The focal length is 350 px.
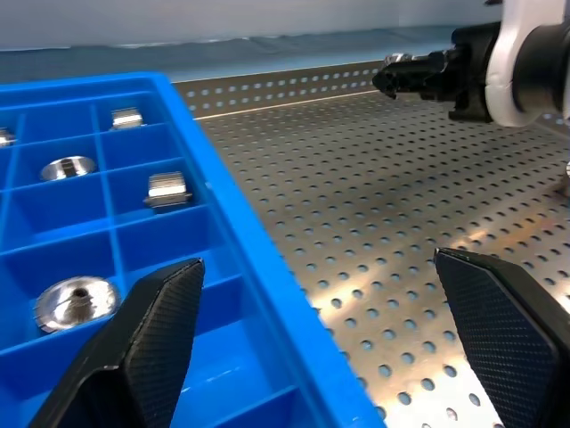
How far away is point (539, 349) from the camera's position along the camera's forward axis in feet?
0.204

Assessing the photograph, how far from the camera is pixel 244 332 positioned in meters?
0.175

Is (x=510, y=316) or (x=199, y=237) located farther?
(x=199, y=237)

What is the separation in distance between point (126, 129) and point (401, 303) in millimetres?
213

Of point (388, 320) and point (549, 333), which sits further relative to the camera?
point (388, 320)

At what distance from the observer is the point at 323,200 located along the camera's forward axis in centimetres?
28.2

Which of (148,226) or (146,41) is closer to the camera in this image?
(148,226)

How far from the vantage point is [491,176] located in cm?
33.1

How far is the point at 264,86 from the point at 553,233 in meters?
0.320

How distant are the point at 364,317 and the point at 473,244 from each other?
116mm

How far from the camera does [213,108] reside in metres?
0.383

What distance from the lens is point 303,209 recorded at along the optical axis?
0.876 feet

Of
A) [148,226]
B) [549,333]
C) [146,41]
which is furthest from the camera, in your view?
[146,41]

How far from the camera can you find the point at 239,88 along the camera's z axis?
15.67 inches

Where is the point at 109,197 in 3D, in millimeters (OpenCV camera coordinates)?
(-97, -10, 192)

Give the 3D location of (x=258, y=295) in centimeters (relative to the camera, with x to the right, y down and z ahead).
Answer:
(-1.1, 3.2, 14.3)

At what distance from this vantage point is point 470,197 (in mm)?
303

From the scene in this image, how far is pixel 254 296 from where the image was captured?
0.487 ft

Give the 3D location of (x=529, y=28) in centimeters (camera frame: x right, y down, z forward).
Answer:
(13.2, -10.1, 18.7)

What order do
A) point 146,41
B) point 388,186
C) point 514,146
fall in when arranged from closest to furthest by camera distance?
point 388,186 → point 514,146 → point 146,41

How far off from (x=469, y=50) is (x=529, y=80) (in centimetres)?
4.0

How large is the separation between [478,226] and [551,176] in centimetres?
13.8

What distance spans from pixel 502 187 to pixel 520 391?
302mm
